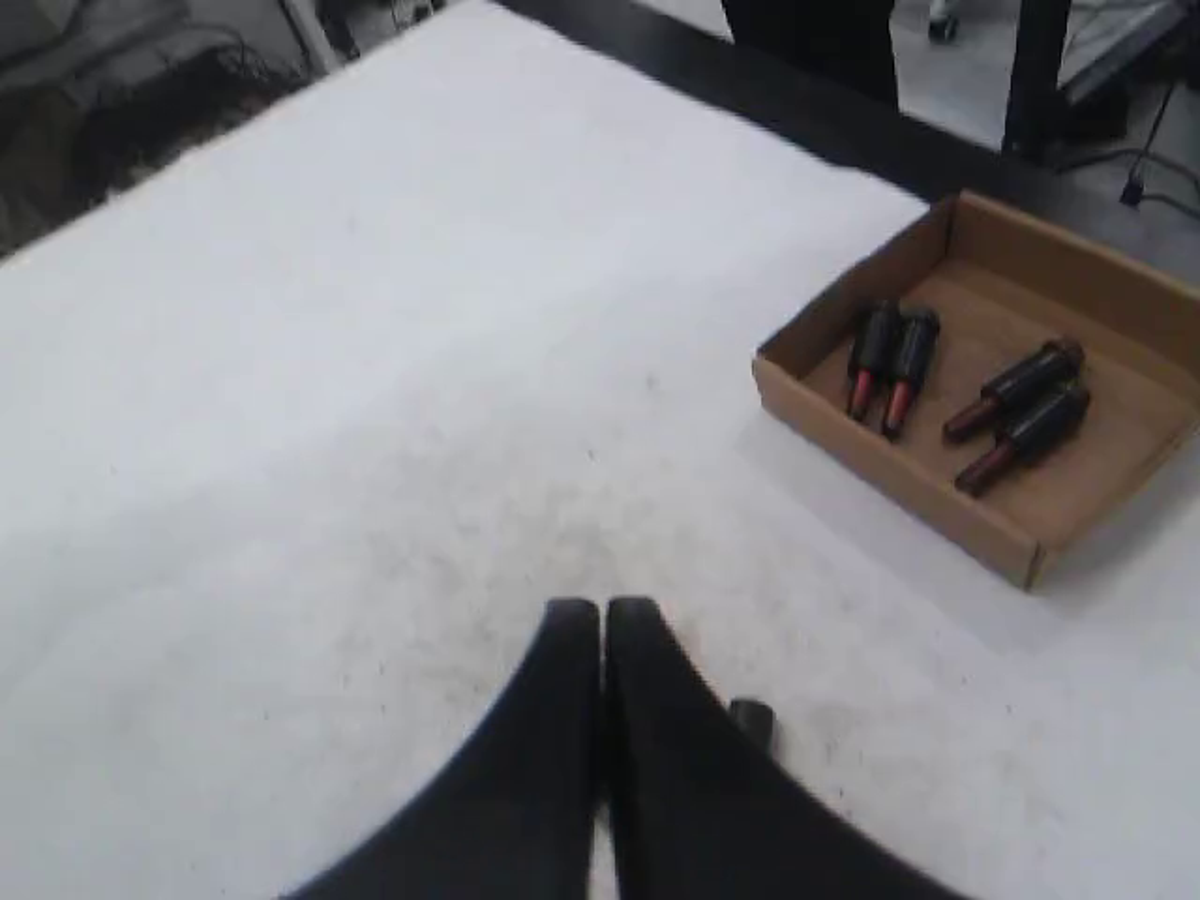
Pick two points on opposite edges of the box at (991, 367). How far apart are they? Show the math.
Physical span ≈ 15.5 cm
Opposite edges: (897, 502), (1082, 240)
Apparent span = sqrt((1082 - 897)^2 + (502 - 240)^2) = 321 px
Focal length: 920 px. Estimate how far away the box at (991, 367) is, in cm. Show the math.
Distance from the camera = focal length * physical span / apparent span = 920 * 15.5 / 321 = 44.4 cm
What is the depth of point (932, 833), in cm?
33.4
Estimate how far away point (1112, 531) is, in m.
0.388
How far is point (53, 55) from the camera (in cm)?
251.5
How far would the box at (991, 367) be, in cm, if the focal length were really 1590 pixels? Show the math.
Distance from the camera = focal length * physical span / apparent span = 1590 * 15.5 / 321 = 76.8 cm
